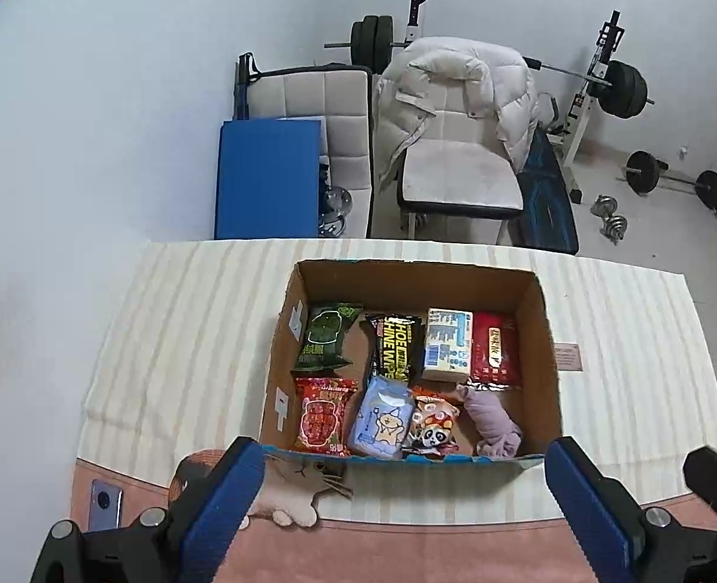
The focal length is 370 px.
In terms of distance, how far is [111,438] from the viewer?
456 millimetres

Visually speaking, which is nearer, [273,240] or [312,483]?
[312,483]

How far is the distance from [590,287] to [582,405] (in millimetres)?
230

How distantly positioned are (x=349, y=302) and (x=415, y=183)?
2.482 ft

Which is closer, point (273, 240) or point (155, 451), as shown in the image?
point (155, 451)

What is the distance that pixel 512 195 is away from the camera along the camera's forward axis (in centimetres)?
112.2

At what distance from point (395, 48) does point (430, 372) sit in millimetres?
1615

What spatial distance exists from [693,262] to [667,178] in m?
0.853

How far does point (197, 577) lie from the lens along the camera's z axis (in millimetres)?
62

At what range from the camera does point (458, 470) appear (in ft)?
1.352

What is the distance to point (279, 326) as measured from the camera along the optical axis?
429 millimetres

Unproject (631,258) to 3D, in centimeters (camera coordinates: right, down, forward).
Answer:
(135.9, -20.8, 146.7)

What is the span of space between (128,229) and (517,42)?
1978 mm

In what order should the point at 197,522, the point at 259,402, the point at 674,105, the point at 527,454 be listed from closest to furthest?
the point at 197,522 → the point at 527,454 → the point at 259,402 → the point at 674,105

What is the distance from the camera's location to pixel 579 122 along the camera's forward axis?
1.581 meters

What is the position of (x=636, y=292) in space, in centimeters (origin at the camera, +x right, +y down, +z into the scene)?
(52.0, -1.3, 54.6)

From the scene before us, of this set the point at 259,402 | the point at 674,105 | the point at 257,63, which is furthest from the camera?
the point at 674,105

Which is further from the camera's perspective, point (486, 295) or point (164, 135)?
point (164, 135)

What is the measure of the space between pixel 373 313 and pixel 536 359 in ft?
0.793

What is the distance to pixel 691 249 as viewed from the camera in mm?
1497

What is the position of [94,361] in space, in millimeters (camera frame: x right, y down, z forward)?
(-479, 105, 521)

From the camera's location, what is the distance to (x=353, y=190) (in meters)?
1.147

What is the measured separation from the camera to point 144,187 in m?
0.633
